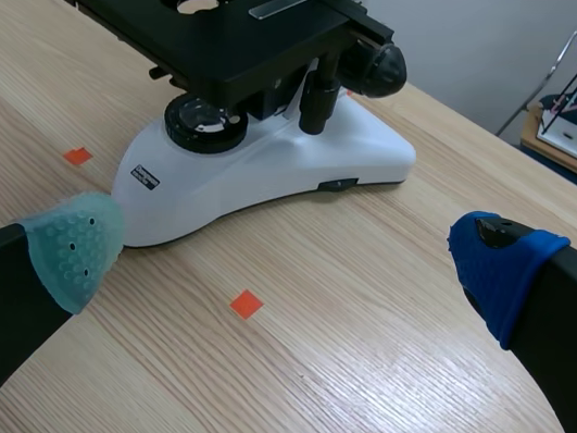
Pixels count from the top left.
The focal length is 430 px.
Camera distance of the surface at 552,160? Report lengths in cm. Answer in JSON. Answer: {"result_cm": 102.8}
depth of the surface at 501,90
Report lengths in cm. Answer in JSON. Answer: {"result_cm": 133.5}
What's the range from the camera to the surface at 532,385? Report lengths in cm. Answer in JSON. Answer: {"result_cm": 33.8}
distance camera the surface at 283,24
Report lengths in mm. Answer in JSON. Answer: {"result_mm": 254}
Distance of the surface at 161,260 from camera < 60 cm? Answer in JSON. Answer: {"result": true}
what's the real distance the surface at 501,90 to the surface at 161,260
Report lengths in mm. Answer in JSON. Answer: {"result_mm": 1340}
